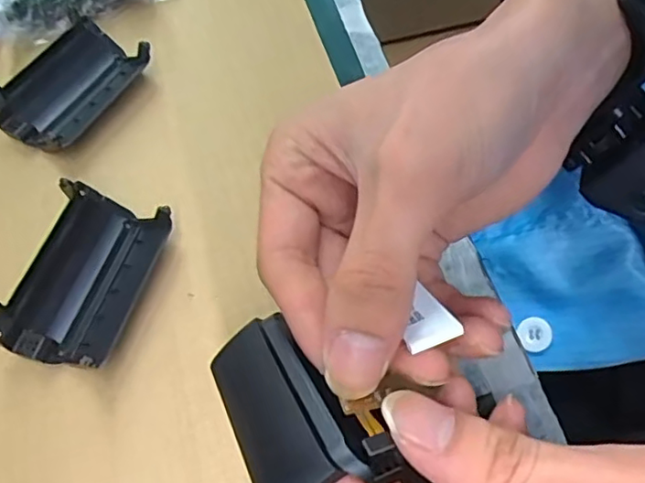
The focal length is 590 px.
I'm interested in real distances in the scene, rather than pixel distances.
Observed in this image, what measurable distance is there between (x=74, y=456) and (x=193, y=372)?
51 mm

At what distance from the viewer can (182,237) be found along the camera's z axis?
26.1 centimetres

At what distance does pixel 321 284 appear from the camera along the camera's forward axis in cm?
18.2

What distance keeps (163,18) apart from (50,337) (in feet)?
0.628

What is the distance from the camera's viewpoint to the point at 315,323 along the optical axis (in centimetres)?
17.1

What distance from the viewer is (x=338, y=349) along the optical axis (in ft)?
0.522

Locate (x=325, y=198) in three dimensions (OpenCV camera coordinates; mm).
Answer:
(1, -14, 194)

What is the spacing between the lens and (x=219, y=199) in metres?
0.270

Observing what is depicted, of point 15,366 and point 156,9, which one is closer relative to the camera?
point 15,366

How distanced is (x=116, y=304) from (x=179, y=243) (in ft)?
0.121

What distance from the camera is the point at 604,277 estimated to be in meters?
0.325

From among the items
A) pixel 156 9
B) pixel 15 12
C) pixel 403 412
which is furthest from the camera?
pixel 156 9

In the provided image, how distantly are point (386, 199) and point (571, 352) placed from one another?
0.744ft

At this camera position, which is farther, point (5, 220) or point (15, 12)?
point (15, 12)

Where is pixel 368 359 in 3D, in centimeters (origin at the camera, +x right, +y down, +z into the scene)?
(1.2, 3.2, 15.9)

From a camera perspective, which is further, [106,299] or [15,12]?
[15,12]

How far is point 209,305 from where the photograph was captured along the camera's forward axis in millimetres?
245

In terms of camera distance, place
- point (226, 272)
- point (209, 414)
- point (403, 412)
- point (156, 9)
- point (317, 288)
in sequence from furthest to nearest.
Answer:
point (156, 9)
point (226, 272)
point (209, 414)
point (317, 288)
point (403, 412)

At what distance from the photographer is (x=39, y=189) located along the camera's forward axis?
26.9 centimetres

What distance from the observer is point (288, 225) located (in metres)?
0.189

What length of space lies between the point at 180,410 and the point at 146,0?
22.9 cm

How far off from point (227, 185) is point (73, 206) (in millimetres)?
67

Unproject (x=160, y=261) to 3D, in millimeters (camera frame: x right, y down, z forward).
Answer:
(-70, 8, 255)
